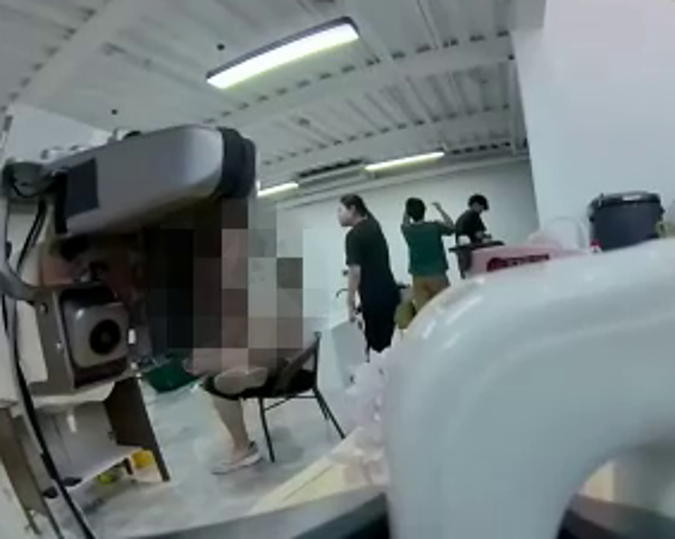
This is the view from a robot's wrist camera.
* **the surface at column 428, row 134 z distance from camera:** 180.3 in
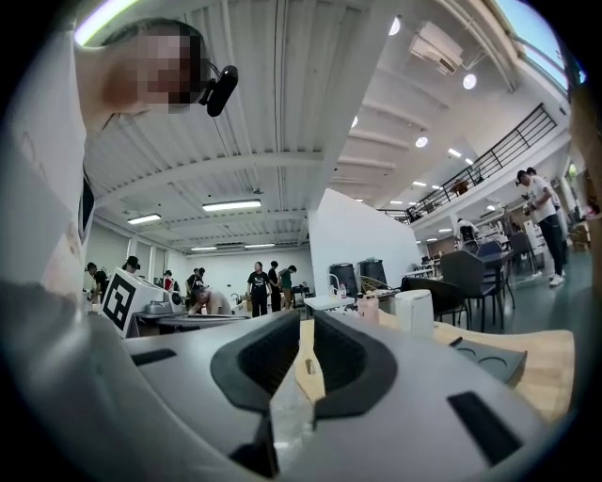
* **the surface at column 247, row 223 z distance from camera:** 158.3 in
